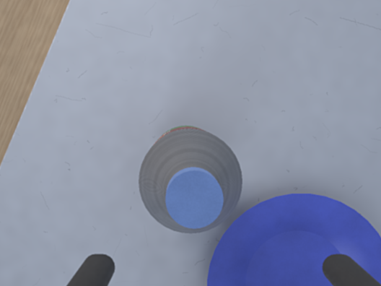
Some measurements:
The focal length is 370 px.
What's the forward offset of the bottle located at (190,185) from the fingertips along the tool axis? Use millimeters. 47 mm
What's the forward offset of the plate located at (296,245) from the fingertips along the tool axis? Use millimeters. 224 mm
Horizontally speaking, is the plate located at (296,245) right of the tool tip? yes
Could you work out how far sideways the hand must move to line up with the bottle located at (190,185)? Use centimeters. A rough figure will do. left: 1 cm
